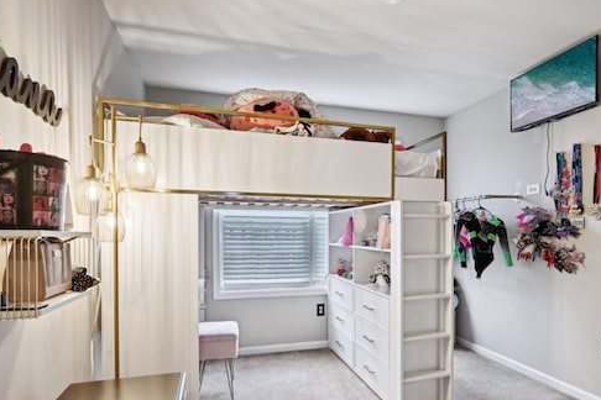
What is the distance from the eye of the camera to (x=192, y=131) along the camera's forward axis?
2.09 m

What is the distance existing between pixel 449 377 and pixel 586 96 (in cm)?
226

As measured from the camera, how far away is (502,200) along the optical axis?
3457 mm

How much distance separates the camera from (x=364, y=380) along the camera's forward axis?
298 cm

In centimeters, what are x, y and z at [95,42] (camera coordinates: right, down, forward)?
(-117, -90, 208)

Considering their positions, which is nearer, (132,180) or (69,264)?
(69,264)

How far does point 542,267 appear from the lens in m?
3.04

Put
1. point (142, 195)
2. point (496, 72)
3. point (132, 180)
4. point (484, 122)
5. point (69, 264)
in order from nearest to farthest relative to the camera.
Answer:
point (69, 264)
point (132, 180)
point (142, 195)
point (496, 72)
point (484, 122)

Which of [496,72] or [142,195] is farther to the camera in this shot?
[496,72]

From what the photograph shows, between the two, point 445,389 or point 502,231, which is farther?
point 502,231

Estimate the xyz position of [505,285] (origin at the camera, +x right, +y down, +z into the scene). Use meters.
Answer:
(1.97, 0.83, 3.40)

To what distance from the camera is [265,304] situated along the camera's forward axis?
375 centimetres

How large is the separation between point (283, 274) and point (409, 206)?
1827 mm

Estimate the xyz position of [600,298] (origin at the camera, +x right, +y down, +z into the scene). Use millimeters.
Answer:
(2191, 718, 2560)

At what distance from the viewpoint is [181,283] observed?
2093 millimetres

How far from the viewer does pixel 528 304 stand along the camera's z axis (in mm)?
3147

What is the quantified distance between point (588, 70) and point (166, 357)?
342cm

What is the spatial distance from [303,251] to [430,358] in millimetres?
1759

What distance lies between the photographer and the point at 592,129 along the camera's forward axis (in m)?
2.63

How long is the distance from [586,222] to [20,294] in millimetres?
3368

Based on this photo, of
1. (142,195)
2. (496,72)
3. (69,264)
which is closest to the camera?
(69,264)

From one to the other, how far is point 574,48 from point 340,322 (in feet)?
9.84

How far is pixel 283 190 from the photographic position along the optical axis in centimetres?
221
